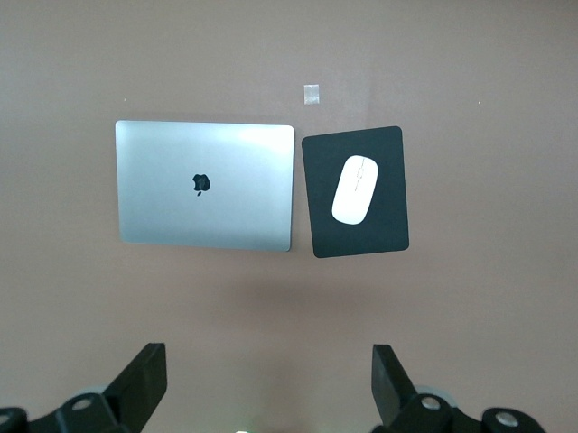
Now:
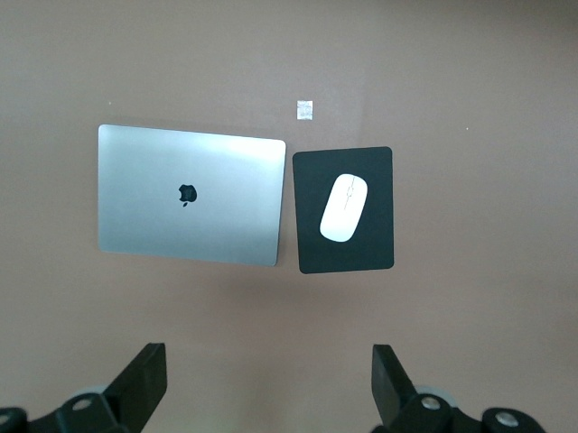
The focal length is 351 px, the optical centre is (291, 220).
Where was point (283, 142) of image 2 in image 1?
[291, 128]
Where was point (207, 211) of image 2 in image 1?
[220, 199]
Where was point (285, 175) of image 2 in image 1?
[295, 160]
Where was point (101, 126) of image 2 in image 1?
[118, 122]
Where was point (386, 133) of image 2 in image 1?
[394, 113]
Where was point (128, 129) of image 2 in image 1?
[143, 123]
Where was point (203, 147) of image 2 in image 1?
[214, 137]
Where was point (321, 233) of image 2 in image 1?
[334, 216]
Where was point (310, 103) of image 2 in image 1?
[316, 87]
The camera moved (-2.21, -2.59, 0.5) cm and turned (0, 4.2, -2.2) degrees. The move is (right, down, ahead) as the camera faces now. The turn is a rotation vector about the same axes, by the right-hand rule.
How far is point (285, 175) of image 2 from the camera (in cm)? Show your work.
In image 1: (295, 160)
Lens distortion: small
Without the rotation = (295, 160) rotated by (0, -4.2, 2.2) degrees = (272, 160)
Shift in y = 160 − 175 = -15 px
Pixels from centre = 160 − 220 = -60 px
Depth = (focal length × move down − pixels from centre × move ahead) / shift = (351 × (-2.59) − (-60) × 0.5) / (-15) = (-909.09 − (-30)) / (-15) = -879.09 / (-15) = 58.6 cm
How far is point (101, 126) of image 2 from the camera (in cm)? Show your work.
In image 1: (118, 122)
Lens distortion: small
Without the rotation = (118, 122) rotated by (0, -4.2, 2.2) degrees = (89, 111)
Shift in y = 111 − 126 = -15 px
Pixels from centre = 111 − 220 = -109 px
Depth = (focal length × move down − pixels from centre × move ahead) / shift = (351 × (-2.59) − (-109) × 0.5) / (-15) = (-909.09 − (-54.5)) / (-15) = -854.59 / (-15) = 57.0 cm
